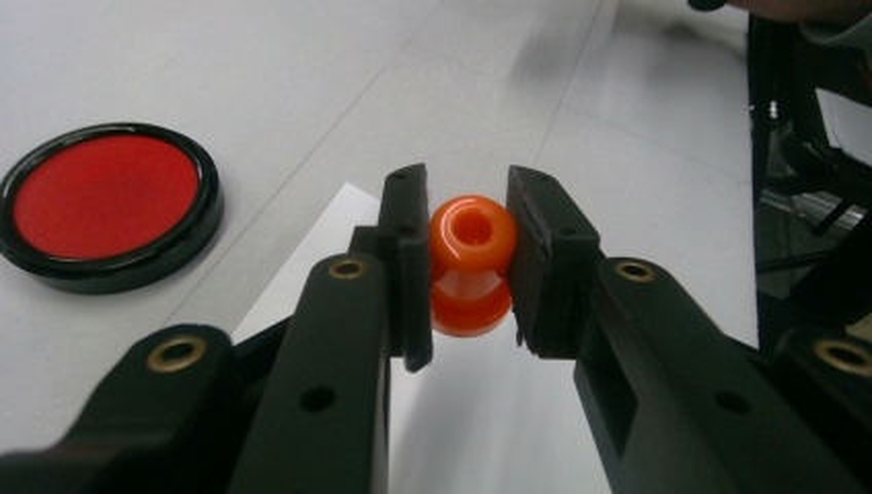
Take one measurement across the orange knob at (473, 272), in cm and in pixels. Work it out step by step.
True size ≈ 3.2 cm
Endpoints: (473, 196), (473, 334)
Size in pixels = 334 - 196 = 138 px
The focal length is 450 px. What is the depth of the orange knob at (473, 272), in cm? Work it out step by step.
Depth = focal length × true size / size in pixels = 450 × 3.2 / 138 = 10.4 cm
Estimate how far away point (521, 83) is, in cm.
24.8
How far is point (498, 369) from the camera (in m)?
0.155
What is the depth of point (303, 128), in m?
0.203
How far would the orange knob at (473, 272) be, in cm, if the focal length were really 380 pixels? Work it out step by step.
Depth = focal length × true size / size in pixels = 380 × 3.2 / 138 = 8.8 cm
